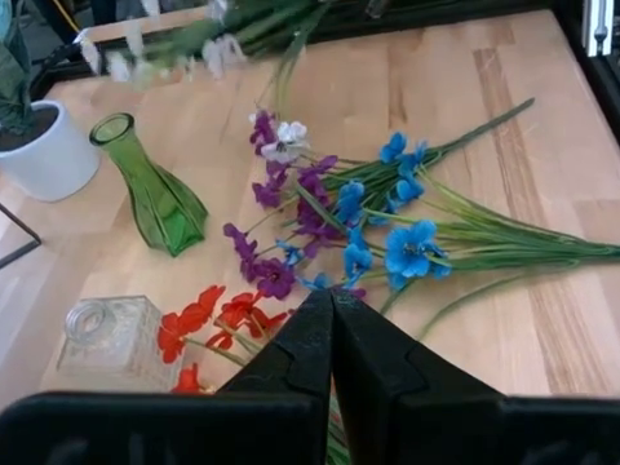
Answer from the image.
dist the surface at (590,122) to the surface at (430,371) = 427 millimeters
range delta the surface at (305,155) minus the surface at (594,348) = 155 millimeters
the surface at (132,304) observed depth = 275 millimeters
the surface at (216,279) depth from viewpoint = 363 millimeters
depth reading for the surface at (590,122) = 399 millimeters
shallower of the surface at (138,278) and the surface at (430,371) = the surface at (430,371)
